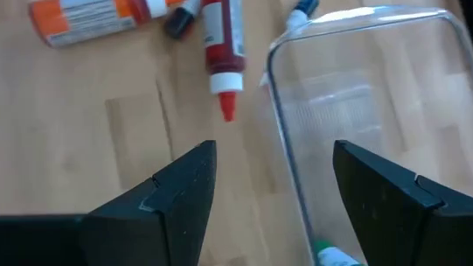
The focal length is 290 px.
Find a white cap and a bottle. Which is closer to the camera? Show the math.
White cap: pixel (226, 81), depth ≈ 23.3 cm
Bottle: pixel (74, 17), depth ≈ 20.8 cm
Compare the depths: 20.8 < 23.3
Answer: bottle
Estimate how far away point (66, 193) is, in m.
0.211
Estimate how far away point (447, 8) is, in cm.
32.9
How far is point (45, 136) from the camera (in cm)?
21.2
